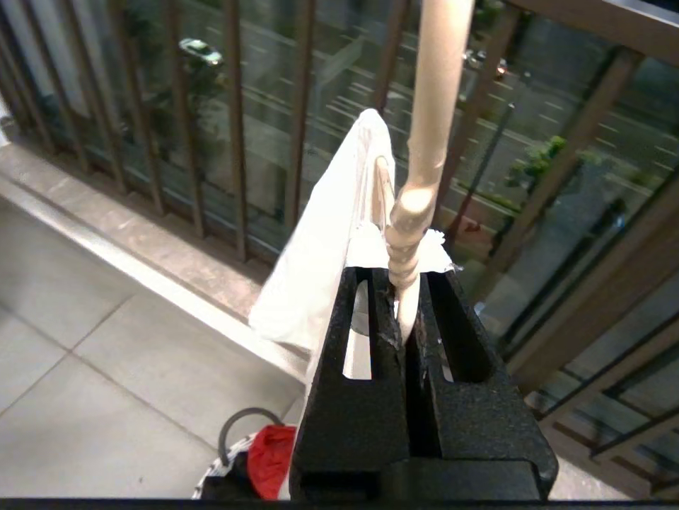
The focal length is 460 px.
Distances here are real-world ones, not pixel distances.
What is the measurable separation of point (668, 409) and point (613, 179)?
17.90 inches

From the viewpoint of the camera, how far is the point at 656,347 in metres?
0.656

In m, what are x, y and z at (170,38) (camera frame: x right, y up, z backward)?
(-0.300, 0.381, -0.813)

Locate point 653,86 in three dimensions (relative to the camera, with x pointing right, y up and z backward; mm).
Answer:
(337, 181, -477)

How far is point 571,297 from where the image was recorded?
0.683 metres

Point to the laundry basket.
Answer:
(219, 467)

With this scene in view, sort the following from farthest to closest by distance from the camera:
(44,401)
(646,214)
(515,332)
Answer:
(44,401) → (515,332) → (646,214)

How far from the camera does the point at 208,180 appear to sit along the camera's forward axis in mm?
1073

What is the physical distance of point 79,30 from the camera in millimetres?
938

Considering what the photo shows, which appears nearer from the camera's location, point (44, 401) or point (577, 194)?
point (577, 194)

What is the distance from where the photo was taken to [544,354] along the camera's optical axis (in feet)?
2.645

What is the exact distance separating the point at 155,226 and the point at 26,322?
1.547ft

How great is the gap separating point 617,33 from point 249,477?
0.812 metres

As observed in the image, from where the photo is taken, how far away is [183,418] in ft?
4.032

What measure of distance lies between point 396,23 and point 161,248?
923 millimetres

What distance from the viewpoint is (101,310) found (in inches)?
54.09

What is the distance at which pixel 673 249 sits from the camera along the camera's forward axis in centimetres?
57.2

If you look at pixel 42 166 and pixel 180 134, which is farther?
pixel 42 166
